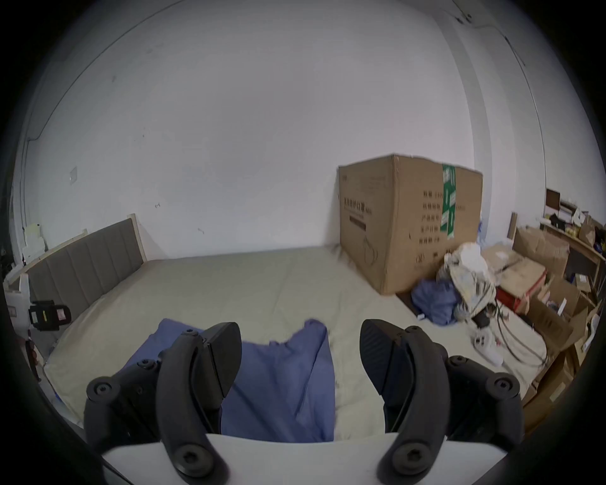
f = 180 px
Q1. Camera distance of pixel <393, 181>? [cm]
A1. 49.7 cm

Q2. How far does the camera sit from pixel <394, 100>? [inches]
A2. 35.3 in

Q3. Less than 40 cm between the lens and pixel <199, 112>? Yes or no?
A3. No

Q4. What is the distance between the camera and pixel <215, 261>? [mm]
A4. 1009 mm

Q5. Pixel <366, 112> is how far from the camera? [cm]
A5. 93.1 cm

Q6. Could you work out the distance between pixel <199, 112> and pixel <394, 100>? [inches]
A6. 52.4 in

